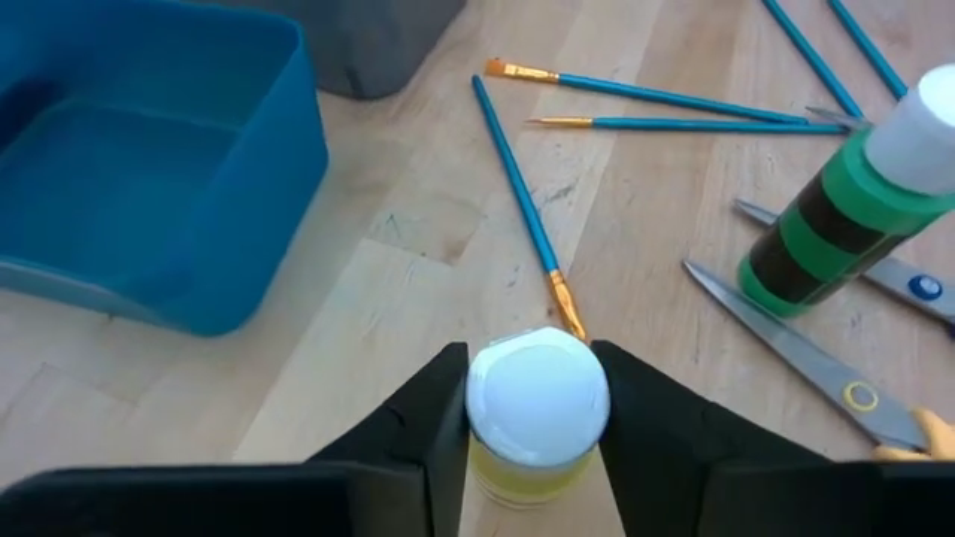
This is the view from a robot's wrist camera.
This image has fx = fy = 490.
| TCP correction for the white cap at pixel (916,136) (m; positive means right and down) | +0.104, -0.046 |
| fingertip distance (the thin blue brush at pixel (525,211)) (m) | 0.122 |
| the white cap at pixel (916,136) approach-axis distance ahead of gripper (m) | 0.034 |
